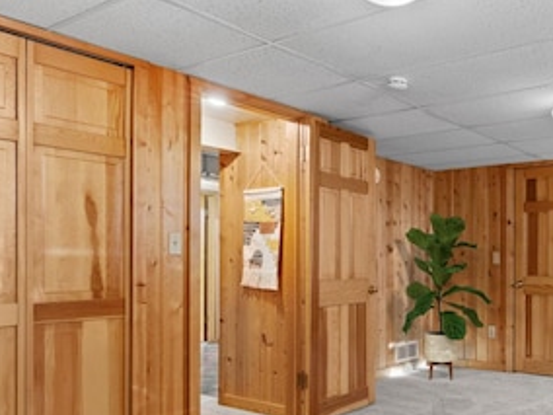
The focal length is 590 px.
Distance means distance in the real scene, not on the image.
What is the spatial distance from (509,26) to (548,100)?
4.30 feet

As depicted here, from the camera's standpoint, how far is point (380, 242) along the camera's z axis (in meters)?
6.20

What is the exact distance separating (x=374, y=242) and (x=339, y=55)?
304 centimetres

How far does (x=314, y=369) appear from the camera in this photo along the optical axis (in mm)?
4352

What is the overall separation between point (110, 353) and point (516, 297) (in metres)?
4.44

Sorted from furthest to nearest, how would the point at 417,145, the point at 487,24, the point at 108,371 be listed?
1. the point at 417,145
2. the point at 108,371
3. the point at 487,24

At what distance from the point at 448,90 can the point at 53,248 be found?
94.5 inches

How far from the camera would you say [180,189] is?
12.1ft

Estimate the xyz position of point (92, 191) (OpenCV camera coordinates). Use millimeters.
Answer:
(-900, -67, 3359)

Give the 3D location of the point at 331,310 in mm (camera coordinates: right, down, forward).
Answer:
(449, 809, 4590)

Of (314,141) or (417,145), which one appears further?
(417,145)

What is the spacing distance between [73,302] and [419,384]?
3506 mm

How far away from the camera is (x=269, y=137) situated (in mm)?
4827

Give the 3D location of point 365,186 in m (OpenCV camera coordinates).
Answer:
(0.77, -0.18, 5.00)

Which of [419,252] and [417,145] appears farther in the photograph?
[419,252]

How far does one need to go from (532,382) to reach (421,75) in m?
3.59

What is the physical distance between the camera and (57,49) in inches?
129

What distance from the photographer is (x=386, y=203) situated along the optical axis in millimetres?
6309

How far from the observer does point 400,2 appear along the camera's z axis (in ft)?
7.14

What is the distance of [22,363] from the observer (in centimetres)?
304

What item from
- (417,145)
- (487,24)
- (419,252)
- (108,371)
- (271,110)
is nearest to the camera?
(487,24)

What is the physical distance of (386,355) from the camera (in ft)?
20.2

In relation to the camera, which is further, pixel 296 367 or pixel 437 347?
pixel 437 347
